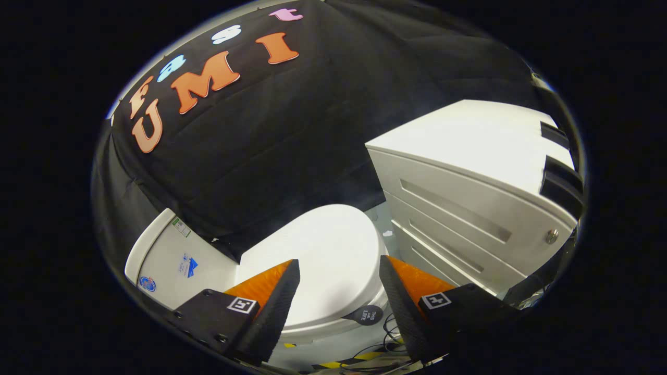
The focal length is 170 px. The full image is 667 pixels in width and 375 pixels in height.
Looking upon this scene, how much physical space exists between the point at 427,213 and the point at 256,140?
2.704 feet

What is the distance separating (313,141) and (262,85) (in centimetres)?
46.7

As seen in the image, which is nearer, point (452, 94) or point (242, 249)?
point (452, 94)

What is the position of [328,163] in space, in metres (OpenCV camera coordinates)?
(-0.057, -0.203, 0.950)

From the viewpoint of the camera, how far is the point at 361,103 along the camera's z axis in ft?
2.733

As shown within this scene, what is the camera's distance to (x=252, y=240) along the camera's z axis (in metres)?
1.084

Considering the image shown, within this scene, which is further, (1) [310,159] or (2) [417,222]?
(1) [310,159]

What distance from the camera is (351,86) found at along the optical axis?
0.770 m

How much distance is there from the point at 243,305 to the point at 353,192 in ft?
3.471

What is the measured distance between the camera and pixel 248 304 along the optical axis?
62mm

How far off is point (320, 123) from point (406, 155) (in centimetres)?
71.4

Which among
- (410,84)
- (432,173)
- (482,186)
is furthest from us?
(410,84)

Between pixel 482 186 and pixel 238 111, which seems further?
pixel 238 111

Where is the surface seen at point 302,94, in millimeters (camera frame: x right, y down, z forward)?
(-183, -595, 722)

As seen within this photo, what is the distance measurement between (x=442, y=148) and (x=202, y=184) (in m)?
1.072

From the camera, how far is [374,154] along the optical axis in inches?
13.44

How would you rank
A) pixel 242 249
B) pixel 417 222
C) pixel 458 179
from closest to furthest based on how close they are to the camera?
1. pixel 458 179
2. pixel 417 222
3. pixel 242 249

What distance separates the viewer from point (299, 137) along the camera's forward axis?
825 mm

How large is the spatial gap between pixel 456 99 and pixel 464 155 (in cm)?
81.3

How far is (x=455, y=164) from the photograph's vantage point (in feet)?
0.538

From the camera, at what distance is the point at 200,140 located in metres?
0.626

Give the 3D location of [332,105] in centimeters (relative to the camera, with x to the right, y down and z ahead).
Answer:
(-3.2, -54.6, 79.7)

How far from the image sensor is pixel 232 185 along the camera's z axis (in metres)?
0.824
